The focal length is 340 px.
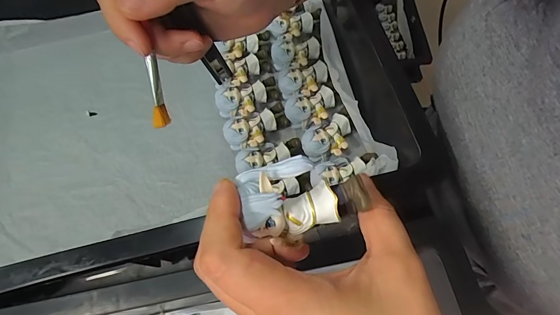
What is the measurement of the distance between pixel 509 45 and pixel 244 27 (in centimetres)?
17.1

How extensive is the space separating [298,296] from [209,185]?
8.59 inches

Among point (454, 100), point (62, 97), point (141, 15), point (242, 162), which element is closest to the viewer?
point (141, 15)

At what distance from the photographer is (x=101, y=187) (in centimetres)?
33.2

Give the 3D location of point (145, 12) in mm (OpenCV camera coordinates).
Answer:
(-67, -72, 171)

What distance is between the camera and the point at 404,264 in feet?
0.46

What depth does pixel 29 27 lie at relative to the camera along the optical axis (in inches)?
14.17

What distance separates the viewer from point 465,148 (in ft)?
0.78

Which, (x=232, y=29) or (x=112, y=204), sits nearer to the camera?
(x=232, y=29)

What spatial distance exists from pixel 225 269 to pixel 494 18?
0.23 m

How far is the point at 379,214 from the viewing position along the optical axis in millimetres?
156

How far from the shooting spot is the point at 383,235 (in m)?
0.15

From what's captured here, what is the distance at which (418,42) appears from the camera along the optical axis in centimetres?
92.3

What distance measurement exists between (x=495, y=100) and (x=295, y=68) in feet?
0.61

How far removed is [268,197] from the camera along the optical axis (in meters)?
0.15

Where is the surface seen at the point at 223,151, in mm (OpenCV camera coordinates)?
(-57, -6, 344)

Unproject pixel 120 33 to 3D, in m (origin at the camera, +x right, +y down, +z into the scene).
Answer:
(-0.082, -0.063, 0.177)

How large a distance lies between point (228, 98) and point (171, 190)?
0.342 feet

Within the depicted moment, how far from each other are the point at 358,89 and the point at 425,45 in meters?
0.70

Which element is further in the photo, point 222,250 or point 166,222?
point 166,222

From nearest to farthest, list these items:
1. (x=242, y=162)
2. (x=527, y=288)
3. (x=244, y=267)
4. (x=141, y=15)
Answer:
(x=244, y=267) < (x=141, y=15) < (x=527, y=288) < (x=242, y=162)

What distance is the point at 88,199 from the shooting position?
32.7 cm
